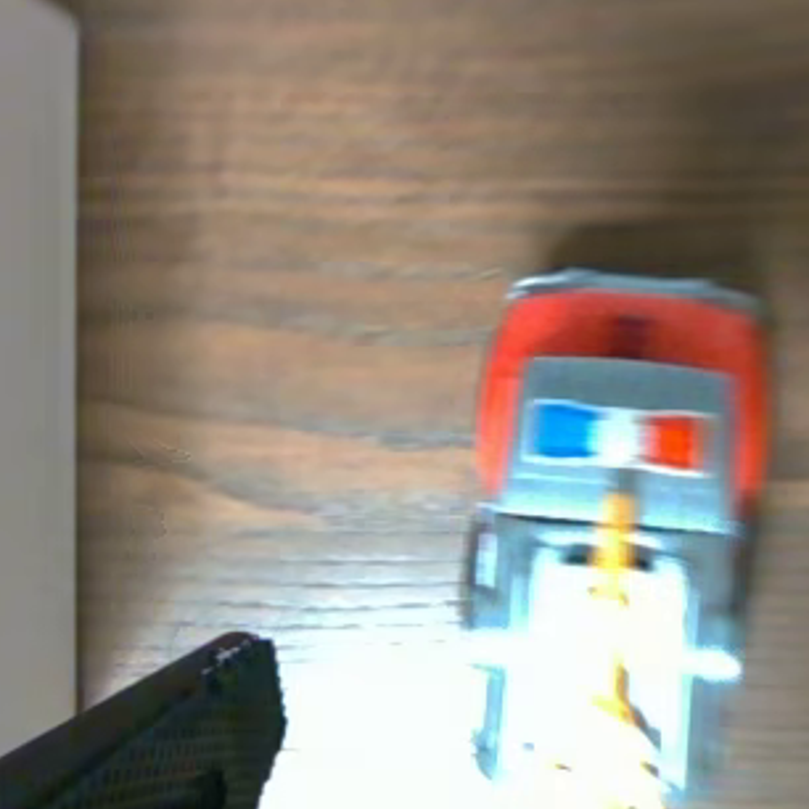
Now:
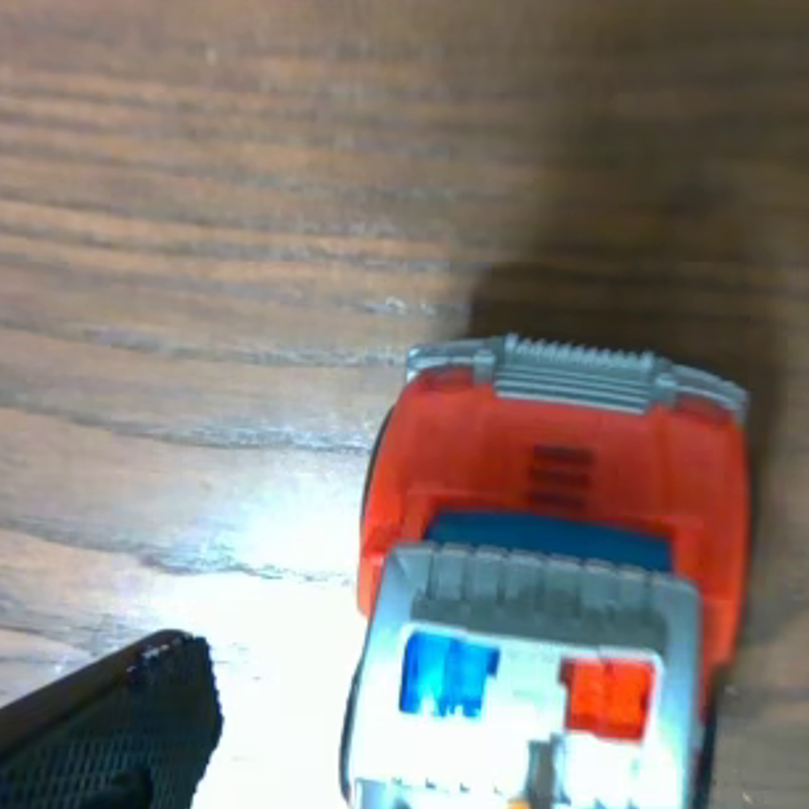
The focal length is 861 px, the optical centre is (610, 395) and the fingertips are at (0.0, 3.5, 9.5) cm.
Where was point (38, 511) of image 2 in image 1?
[297, 409]
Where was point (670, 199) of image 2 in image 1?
[759, 133]
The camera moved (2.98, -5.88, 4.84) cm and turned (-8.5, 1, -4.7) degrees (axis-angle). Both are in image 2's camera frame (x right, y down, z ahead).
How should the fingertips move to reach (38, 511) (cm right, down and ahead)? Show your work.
Match in image 1: (297, 409)
Lens distortion: small
With the camera's turn undone = (297, 409) rotated by (8.5, -1, 4.7) degrees = (282, 253)
Disparity in y = 253 - 511 = -258 px
Pixels from centre = 253 - 395 = -142 px
Depth = (focal length * move down - pixels from centre * move ahead) / disparity = (861 * (-5.88) - (-142) * 4.84) / (-258) = (-5062.68 - (-687.28)) / (-258) = -4375.4 / (-258) = 17.0 cm
Right of the camera ~ -11.5 cm
Down from the camera ~ 2.3 cm
Offset = (right, down, depth) - fingertips = (-11.5, 2.3, 17.0) - (0.0, 3.5, 9.5) = (-11.5, -1.2, 7.5) cm
Between the fingers? no
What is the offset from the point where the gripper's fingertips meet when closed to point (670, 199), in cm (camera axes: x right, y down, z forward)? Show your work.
Match in image 1: (759, 133)
Lens distortion: small
With the camera's turn undone = (759, 133) rotated by (8.5, -1, 4.7) degrees = (779, 1)
Disparity in y = 1 - 199 = -198 px
Pixels from centre = 1 - 395 = -394 px
Depth = (focal length * move down - pixels from centre * move ahead) / disparity = (861 * (-5.88) - (-394) * 4.84) / (-198) = (-5062.68 - (-1906.96)) / (-198) = -3155.72 / (-198) = 15.9 cm
Right of the camera = (x - centre x) * depth / focal length = (670 - 610) * 15.9 / 861 = 1.1 cm
Down from the camera = (y - centre y) * depth / focal length = (199 - 395) * 15.9 / 861 = -3.6 cm
Offset = (right, down, depth) - fingertips = (1.1, -3.6, 15.9) - (0.0, 3.5, 9.5) = (1.1, -7.1, 6.4) cm
Between the fingers? no
